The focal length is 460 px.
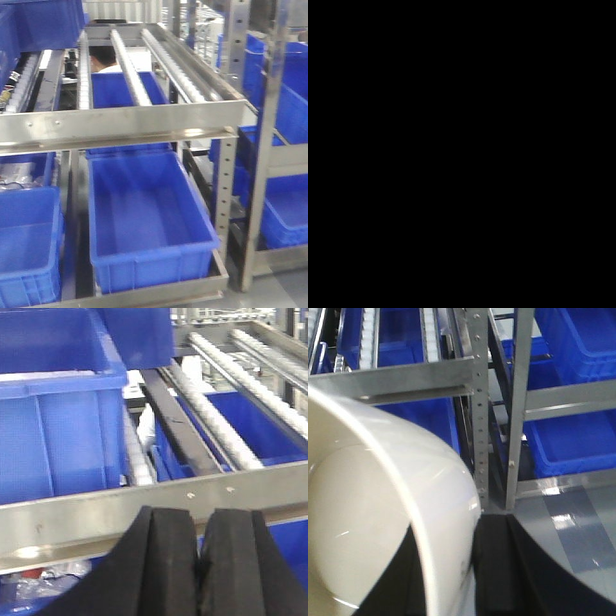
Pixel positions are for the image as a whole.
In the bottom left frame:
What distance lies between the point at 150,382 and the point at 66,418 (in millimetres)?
433

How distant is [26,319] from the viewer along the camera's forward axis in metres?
0.91

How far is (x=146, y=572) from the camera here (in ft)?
0.30

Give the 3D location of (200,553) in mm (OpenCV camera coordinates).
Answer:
(11, 21, 105)

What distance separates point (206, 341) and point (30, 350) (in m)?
0.60

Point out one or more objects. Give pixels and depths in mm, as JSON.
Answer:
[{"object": "roller shelf", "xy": [272, 415], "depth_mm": 881}, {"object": "blue crate", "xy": [13, 415], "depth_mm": 550}]

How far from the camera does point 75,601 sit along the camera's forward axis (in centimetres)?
7.8

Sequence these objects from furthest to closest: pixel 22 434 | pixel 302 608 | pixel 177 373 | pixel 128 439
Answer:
pixel 177 373 → pixel 128 439 → pixel 22 434 → pixel 302 608

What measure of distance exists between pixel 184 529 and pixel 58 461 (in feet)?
1.66

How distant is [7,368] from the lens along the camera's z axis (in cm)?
94.4

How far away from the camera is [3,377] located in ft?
2.62

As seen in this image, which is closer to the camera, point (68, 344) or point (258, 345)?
point (68, 344)

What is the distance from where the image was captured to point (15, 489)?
606 mm

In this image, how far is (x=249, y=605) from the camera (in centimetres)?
8.2

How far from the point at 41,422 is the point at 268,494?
323 mm

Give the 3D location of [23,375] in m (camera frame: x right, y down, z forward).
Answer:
(-0.223, -0.150, 0.804)

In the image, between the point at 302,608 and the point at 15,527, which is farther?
the point at 15,527

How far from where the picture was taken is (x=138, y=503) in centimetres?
60.5
